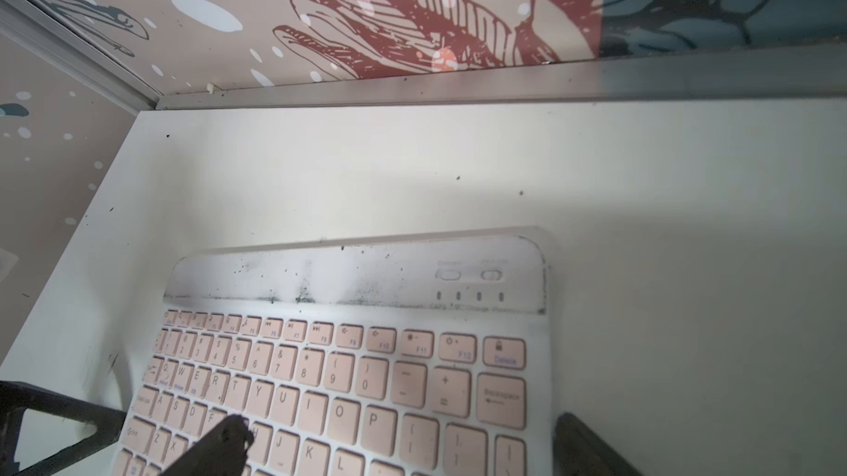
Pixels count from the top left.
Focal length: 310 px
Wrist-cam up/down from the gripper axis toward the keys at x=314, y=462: down
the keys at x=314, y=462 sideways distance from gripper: left 3 cm
